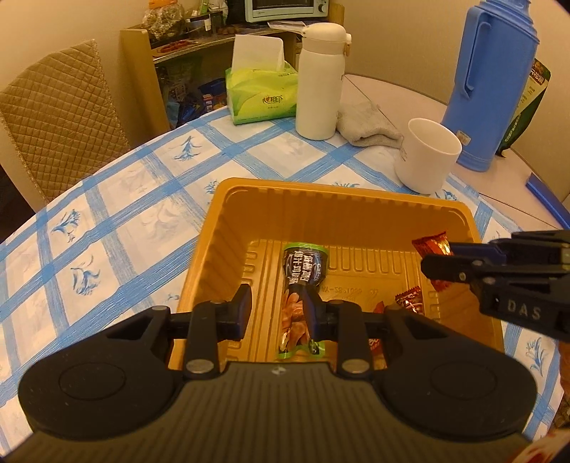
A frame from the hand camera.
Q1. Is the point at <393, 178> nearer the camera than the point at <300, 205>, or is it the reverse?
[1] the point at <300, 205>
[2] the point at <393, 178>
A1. 1

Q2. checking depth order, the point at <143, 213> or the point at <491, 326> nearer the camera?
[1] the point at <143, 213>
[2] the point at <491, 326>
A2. 2

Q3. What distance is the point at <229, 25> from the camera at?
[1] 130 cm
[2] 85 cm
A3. 2

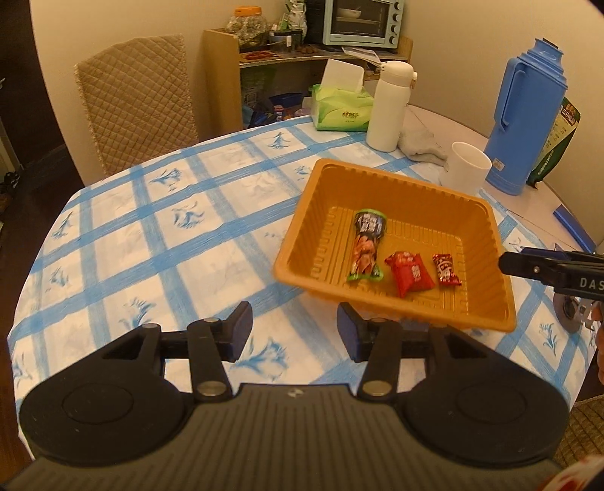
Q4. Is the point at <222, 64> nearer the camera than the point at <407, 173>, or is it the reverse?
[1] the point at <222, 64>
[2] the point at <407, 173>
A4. 2

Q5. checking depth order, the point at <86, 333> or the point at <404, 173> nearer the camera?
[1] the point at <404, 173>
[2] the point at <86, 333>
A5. 2

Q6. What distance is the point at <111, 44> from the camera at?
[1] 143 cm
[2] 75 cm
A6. 2

